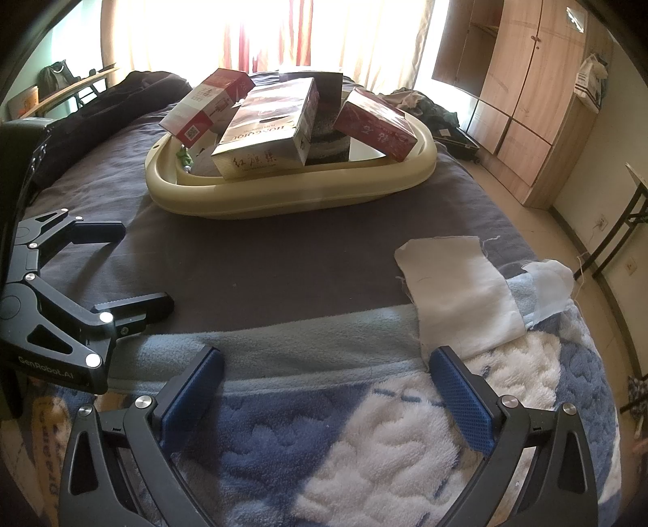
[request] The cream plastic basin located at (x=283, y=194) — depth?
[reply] Depth: 14.2 centimetres.
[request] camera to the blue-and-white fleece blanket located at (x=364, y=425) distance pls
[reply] Depth: 8.9 centimetres.
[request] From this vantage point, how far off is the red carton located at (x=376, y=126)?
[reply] Looks like 14.5 centimetres.
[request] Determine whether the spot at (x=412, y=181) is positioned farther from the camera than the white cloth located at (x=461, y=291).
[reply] Yep
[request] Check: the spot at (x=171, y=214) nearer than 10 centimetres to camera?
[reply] Nope
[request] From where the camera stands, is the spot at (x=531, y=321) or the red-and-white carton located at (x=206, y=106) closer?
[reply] The spot at (x=531, y=321) is closest.
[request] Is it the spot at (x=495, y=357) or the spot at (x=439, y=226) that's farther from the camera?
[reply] The more distant is the spot at (x=439, y=226).
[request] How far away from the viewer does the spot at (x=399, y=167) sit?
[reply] I'd say 15.7 centimetres.
